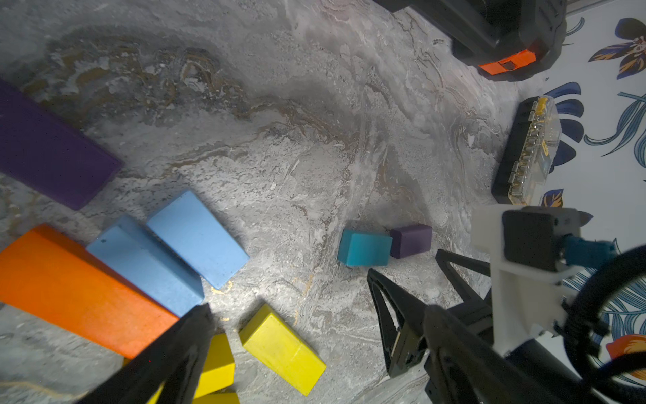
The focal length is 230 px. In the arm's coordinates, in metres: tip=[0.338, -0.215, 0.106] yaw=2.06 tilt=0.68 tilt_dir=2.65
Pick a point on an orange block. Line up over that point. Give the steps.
Orange block: pixel (70, 290)
Spot straight below the gripper: (249, 249)
Error right in the picture: about -0.093 m
Error up in the picture: about 0.003 m
Picture right, in the arm's axes = (cos(yaw), sin(yaw)) = (cos(2.06), sin(2.06)) = (-0.470, 0.883)
Picture up, in the arm's axes = (-sin(yaw), cos(yaw)) = (-0.883, -0.470)
Move = error right * picture right + error up * picture up = -0.093 * (-0.470, 0.883) + 0.003 * (-0.883, -0.470) = (0.041, -0.084) m
New position = tip + move = (0.338, -0.215) + (0.041, -0.084) = (0.379, -0.299) m
Distance to move = sqrt(0.041^2 + (-0.084)^2) = 0.093 m
Already lined up (within 0.02 m)? 0.093 >= 0.02, so no
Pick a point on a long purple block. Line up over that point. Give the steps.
Long purple block: pixel (52, 154)
Spot straight below the gripper: (249, 249)
Error right in the picture: about -0.092 m
Error up in the picture: about 0.065 m
Picture right, in the arm's axes = (cos(yaw), sin(yaw)) = (cos(2.06), sin(2.06)) = (-0.470, 0.883)
Picture up, in the arm's axes = (-sin(yaw), cos(yaw)) = (-0.883, -0.470)
Move = error right * picture right + error up * picture up = -0.092 * (-0.470, 0.883) + 0.065 * (-0.883, -0.470) = (-0.014, -0.112) m
New position = tip + move = (0.338, -0.215) + (-0.014, -0.112) = (0.324, -0.327) m
Distance to move = sqrt((-0.014)^2 + (-0.112)^2) = 0.113 m
Already lined up (within 0.02 m)? 0.113 >= 0.02, so no
